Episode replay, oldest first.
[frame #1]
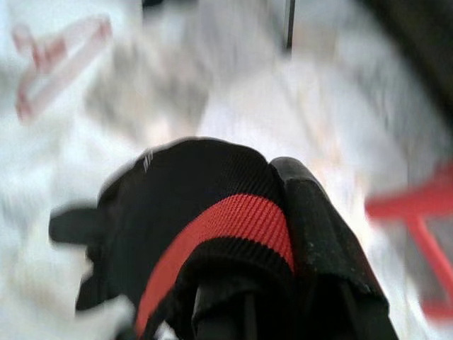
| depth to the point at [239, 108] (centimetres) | 86.2 |
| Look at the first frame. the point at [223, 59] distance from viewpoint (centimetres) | 90.3 |
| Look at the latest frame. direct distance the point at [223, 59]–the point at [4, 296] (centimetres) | 82.4 |
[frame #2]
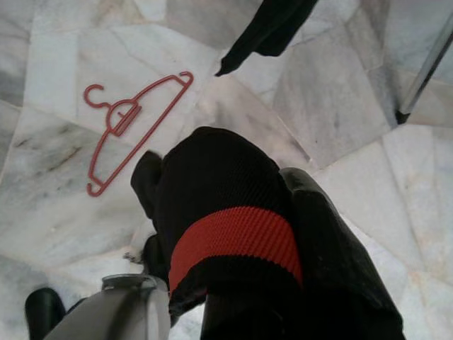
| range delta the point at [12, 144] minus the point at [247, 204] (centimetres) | 57.9 |
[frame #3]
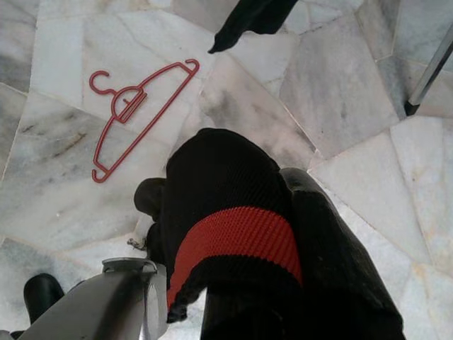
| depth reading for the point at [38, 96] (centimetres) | 66.0 |
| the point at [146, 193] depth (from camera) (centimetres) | 54.3 |
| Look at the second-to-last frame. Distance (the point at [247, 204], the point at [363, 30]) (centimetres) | 92.5 |
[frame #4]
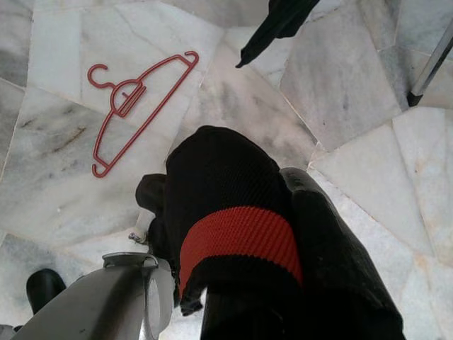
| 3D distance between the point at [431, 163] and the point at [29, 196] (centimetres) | 97.8 |
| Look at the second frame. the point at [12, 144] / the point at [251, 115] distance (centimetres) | 55.8 |
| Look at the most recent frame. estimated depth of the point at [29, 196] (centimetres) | 62.7 |
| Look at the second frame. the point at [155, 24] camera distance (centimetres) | 72.5 |
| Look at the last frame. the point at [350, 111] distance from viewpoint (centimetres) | 73.2 |
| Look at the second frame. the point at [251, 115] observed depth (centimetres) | 72.3 |
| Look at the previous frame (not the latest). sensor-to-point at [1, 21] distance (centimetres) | 67.7 |
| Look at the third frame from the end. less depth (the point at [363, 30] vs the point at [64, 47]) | point at [64, 47] |
